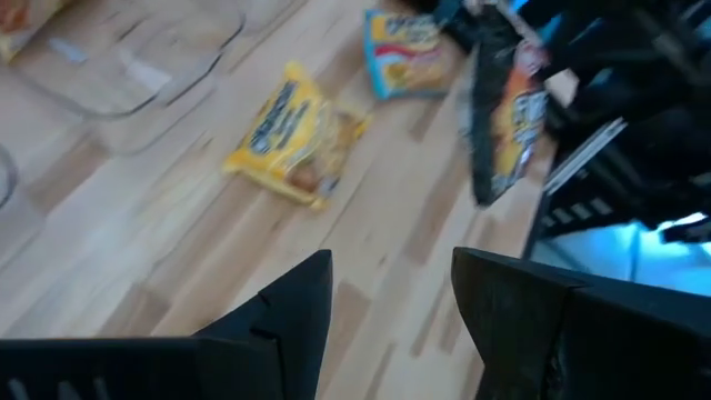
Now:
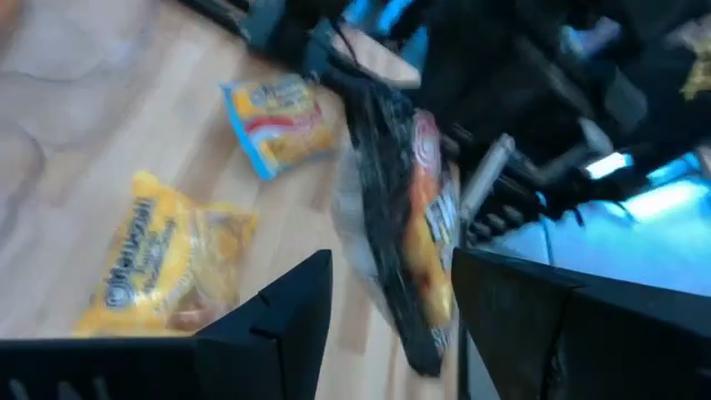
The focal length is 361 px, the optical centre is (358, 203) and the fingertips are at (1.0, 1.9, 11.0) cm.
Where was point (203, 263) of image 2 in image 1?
[322, 141]
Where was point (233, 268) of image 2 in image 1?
[342, 154]
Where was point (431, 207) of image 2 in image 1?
[521, 101]
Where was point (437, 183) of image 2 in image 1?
[531, 79]
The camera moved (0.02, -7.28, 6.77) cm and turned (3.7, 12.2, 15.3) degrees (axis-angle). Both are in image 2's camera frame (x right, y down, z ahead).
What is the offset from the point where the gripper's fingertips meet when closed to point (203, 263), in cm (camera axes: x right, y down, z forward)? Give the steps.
Same point in image 1: (322, 141)
Lens distortion: small
With the camera's turn undone = (322, 141) rotated by (-3.7, -12.2, -15.3) degrees = (230, 185)
Disparity in y = 185 - 263 = -78 px
Pixels from centre = 185 - 203 = -18 px
Depth = (focal length * move down - pixels from centre * move ahead) / disparity = (361 * (-7.28) - (-18) * 6.77) / (-78) = (-2628.08 - (-121.86)) / (-78) = -2506.22 / (-78) = 32.1 cm
Right of the camera = (x - centre x) * depth / focal length = (203 - 358) * 32.1 / 361 = -13.8 cm
Down from the camera = (y - centre y) * depth / focal length = (263 - 203) * 32.1 / 361 = 5.3 cm
Offset = (right, down, depth) - fingertips = (-13.8, 5.3, 32.1) - (1.0, 1.9, 11.0) = (-14.8, 3.4, 21.1) cm
If I closed now, would that point be between the fingertips? no
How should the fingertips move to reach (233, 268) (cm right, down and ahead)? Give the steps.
Same point in image 1: (342, 154)
Lens distortion: small
With the camera's turn undone = (342, 154) rotated by (-3.7, -12.2, -15.3) degrees = (254, 193)
Disparity in y = 193 - 268 = -75 px
Pixels from centre = 193 - 203 = -10 px
Depth = (focal length * move down - pixels from centre * move ahead) / disparity = (361 * (-7.28) - (-10) * 6.77) / (-75) = (-2628.08 - (-67.7)) / (-75) = -2560.38 / (-75) = 34.1 cm
Right of the camera = (x - centre x) * depth / focal length = (233 - 358) * 34.1 / 361 = -11.8 cm
Down from the camera = (y - centre y) * depth / focal length = (268 - 203) * 34.1 / 361 = 6.1 cm
Offset = (right, down, depth) - fingertips = (-11.8, 6.1, 34.1) - (1.0, 1.9, 11.0) = (-12.8, 4.2, 23.1) cm
If I closed now, would that point be between the fingertips? no
